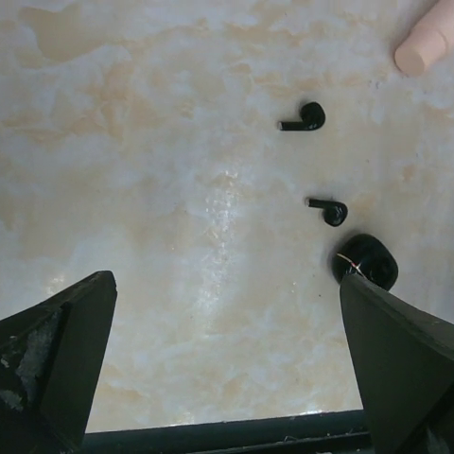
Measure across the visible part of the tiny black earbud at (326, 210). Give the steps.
Actual size ≈ 3.0 cm
Endpoints: (307, 204), (345, 217)
Size in the image = √((345 − 307)² + (217 − 204)²) = 40 px
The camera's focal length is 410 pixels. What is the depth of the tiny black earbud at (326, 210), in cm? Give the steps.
Distance = focal length × actual size ÷ size in the image = 410 × 3.0 ÷ 40 = 30.8 cm
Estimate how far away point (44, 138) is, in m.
0.22
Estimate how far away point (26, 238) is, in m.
0.23
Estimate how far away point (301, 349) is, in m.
0.32
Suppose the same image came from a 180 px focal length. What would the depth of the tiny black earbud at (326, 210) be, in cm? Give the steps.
Distance = focal length × actual size ÷ size in the image = 180 × 3.0 ÷ 40 = 13.5 cm
